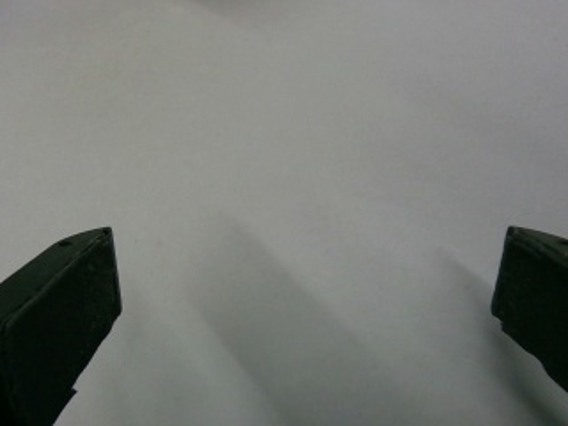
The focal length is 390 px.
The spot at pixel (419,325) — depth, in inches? 4.2
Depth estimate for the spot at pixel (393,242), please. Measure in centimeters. 11.9
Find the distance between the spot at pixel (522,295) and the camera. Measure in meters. 0.079
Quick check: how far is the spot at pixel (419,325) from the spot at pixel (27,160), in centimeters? 16.6
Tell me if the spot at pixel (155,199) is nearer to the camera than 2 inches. no
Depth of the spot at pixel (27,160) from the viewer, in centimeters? 16.1
